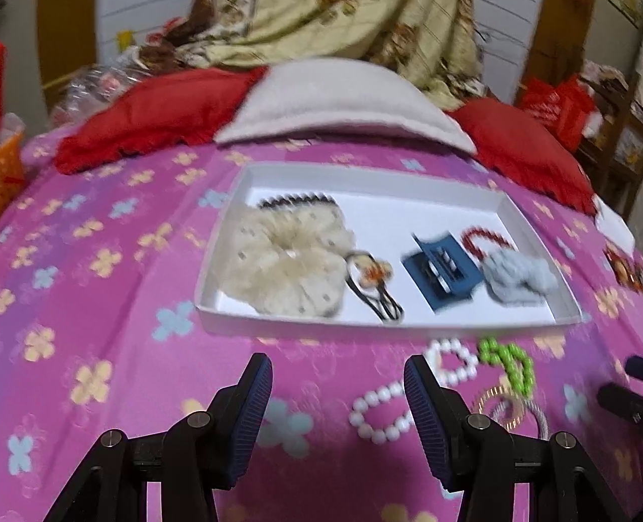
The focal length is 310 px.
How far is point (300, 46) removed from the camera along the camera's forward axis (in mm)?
766

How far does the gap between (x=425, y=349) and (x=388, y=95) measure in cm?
41.1

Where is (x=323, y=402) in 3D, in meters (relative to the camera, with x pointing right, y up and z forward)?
(0.001, -0.092, 0.186)

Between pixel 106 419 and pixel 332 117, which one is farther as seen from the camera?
pixel 332 117

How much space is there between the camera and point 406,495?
0.466 ft

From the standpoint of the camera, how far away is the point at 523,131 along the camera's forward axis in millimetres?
492

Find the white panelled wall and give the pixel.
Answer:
[148, 5]

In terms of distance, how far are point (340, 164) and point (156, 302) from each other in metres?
0.302

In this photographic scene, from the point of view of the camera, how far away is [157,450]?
0.211 ft

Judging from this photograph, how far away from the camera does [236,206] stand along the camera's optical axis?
301 mm

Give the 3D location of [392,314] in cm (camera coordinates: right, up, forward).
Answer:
(5.6, -4.2, 23.8)

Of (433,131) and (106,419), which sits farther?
(433,131)

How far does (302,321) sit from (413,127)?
0.395 m

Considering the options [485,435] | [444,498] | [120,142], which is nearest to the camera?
[485,435]

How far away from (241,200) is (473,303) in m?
0.253

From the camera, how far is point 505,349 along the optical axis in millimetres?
212

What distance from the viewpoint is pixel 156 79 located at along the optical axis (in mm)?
467

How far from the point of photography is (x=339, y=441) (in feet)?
0.549
